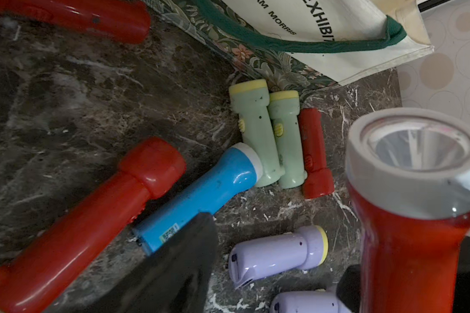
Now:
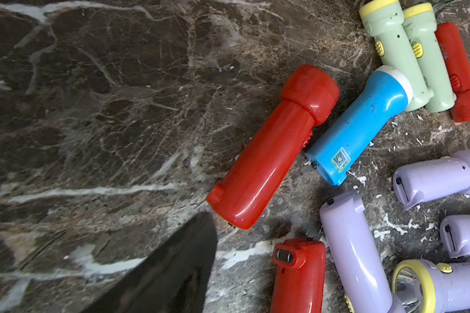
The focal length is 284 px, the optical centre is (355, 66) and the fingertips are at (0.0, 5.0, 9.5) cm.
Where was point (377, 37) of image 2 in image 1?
[241, 115]
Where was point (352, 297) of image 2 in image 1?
out of view
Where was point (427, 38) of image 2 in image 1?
[289, 120]
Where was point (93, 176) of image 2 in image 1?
out of view
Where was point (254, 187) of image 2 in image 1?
[52, 269]
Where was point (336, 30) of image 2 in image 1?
[201, 103]
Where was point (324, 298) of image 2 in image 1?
out of view
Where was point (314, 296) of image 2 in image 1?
out of view
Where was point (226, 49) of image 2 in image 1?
[63, 111]
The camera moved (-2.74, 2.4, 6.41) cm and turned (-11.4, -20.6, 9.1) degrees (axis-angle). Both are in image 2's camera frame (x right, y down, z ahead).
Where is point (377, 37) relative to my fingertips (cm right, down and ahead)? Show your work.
In image 1: (241, 115)
Lens distortion: small, but non-square pixels can throw off triangulation
Depth ≈ 30.9 cm
Right of the camera ≈ 2.4 cm
Down from the camera ≈ -3.0 cm
Offset = (right, down, depth) − fingertips = (2.4, -3.0, 30.9) − (0.0, 5.0, 9.5) = (2.4, -8.0, 21.4) cm
Is that point where the fingertips would close? no
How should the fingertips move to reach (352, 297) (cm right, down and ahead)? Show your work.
In image 1: out of view, so can't triangulate
Depth ≈ 22.6 cm
Right of the camera ≈ -0.3 cm
Down from the camera ≈ 17.2 cm
Offset = (right, down, depth) − fingertips = (-0.3, 17.2, 22.6) − (0.0, 5.0, 9.5) = (-0.3, 12.2, 13.1) cm
Is that point where the fingertips would close? no
